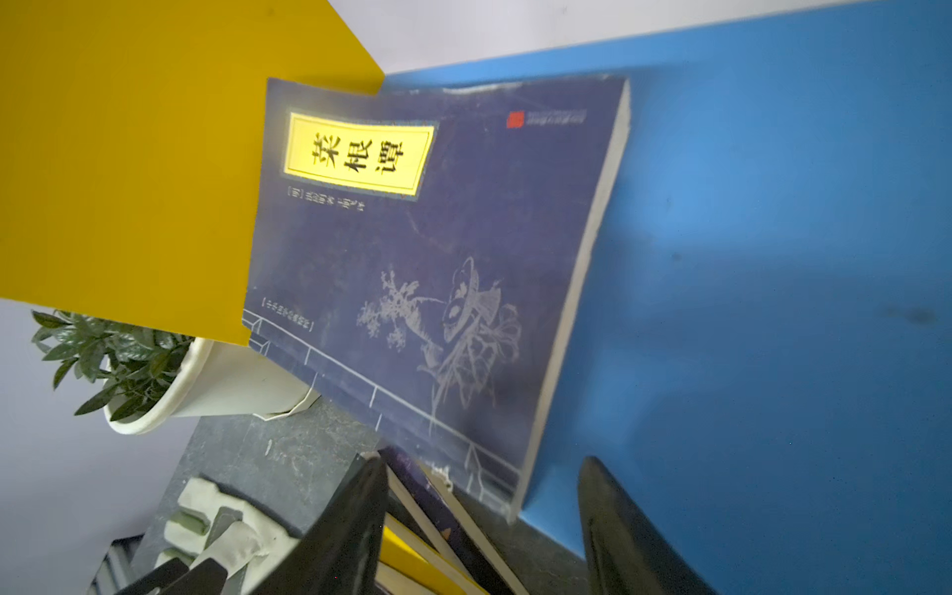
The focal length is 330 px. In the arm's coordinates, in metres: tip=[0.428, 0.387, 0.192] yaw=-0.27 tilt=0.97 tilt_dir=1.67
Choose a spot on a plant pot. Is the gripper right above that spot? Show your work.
Plant pot: pixel (229, 381)
Going straight down, the gripper lands at: (506, 472)
Offset right in the image: about -0.281 m
Offset up in the image: about 0.056 m
Image right, in the arm's axes = (cos(yaw), sin(yaw)) = (cos(-0.27), sin(-0.27)) = (0.964, -0.267)
Image up, in the arm's axes = (-sin(yaw), cos(yaw)) = (0.267, 0.964)
Move = offset right * image right + offset up * image up = -0.281 * (0.964, -0.267) + 0.056 * (0.267, 0.964) = (-0.256, 0.129) m
New position = tip + move = (0.428, 0.387) + (-0.256, 0.129) = (0.172, 0.516) m
Distance to move = sqrt((-0.256)^2 + 0.129^2) = 0.287 m
Lined up (within 0.02 m)? 0.287 >= 0.02, so no
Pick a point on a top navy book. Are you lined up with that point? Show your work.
Top navy book: pixel (434, 199)
Going straight down, the gripper lands at: (506, 472)
Offset right in the image: about -0.021 m
Offset up in the image: about 0.099 m
Image right, in the arm's axes = (cos(yaw), sin(yaw)) = (cos(-0.27), sin(-0.27)) = (0.964, -0.267)
Image up, in the arm's axes = (-sin(yaw), cos(yaw)) = (0.267, 0.964)
Move = offset right * image right + offset up * image up = -0.021 * (0.964, -0.267) + 0.099 * (0.267, 0.964) = (0.006, 0.101) m
New position = tip + move = (0.428, 0.387) + (0.006, 0.101) = (0.434, 0.488) m
Distance to move = sqrt(0.006^2 + 0.101^2) = 0.101 m
Lined up (within 0.02 m)? 0.101 >= 0.02, so no
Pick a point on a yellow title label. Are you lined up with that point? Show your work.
Yellow title label: pixel (358, 155)
Going straight down, the gripper lands at: (506, 472)
Offset right in the image: about -0.064 m
Offset up in the image: about 0.133 m
Image right, in the arm's axes = (cos(yaw), sin(yaw)) = (cos(-0.27), sin(-0.27)) = (0.964, -0.267)
Image up, in the arm's axes = (-sin(yaw), cos(yaw)) = (0.267, 0.964)
Move = offset right * image right + offset up * image up = -0.064 * (0.964, -0.267) + 0.133 * (0.267, 0.964) = (-0.026, 0.145) m
New position = tip + move = (0.428, 0.387) + (-0.026, 0.145) = (0.402, 0.532) m
Distance to move = sqrt((-0.026)^2 + 0.145^2) = 0.147 m
Lined up (within 0.02 m)? 0.147 >= 0.02, so no
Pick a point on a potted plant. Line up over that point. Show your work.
Potted plant: pixel (163, 373)
Going straight down, the gripper lands at: (506, 472)
Offset right in the image: about -0.292 m
Offset up in the image: about 0.056 m
Image right, in the arm's axes = (cos(yaw), sin(yaw)) = (cos(-0.27), sin(-0.27)) = (0.964, -0.267)
Image up, in the arm's axes = (-sin(yaw), cos(yaw)) = (0.267, 0.964)
Move = offset right * image right + offset up * image up = -0.292 * (0.964, -0.267) + 0.056 * (0.267, 0.964) = (-0.267, 0.132) m
New position = tip + move = (0.428, 0.387) + (-0.267, 0.132) = (0.161, 0.519) m
Distance to move = sqrt((-0.267)^2 + 0.132^2) = 0.298 m
Lined up already (within 0.02 m)? 0.298 >= 0.02, so no
